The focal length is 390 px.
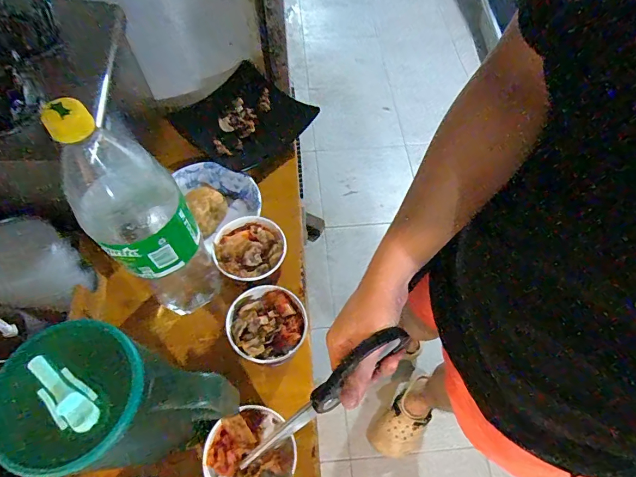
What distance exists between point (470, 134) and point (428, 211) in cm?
8.1

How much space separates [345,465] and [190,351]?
31.57 inches

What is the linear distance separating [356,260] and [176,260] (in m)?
1.15

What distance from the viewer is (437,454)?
3.750 ft

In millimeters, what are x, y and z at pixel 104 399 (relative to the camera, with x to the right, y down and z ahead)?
(-143, 108, 261)

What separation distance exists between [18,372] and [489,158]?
415 millimetres

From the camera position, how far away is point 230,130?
2.357ft

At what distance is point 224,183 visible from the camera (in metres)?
0.67

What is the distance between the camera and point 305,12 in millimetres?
2466

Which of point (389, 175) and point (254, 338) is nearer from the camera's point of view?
point (254, 338)

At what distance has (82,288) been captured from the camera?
524 millimetres

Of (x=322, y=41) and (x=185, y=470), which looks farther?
(x=322, y=41)

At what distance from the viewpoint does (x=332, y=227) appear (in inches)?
58.34

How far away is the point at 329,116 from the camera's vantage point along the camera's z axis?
2076 millimetres

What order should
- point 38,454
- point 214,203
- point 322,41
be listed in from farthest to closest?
point 322,41 → point 214,203 → point 38,454

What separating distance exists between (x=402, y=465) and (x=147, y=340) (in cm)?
91.5

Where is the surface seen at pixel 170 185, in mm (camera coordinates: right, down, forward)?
(-148, -53, 397)

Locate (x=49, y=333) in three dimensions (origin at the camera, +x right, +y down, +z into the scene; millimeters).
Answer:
(-190, 67, 277)

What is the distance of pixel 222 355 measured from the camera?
548 millimetres

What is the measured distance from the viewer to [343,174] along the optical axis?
64.59 inches

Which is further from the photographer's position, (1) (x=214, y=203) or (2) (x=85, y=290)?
(1) (x=214, y=203)

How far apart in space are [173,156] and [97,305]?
0.910ft

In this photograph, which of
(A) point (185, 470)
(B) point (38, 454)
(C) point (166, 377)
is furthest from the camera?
(C) point (166, 377)
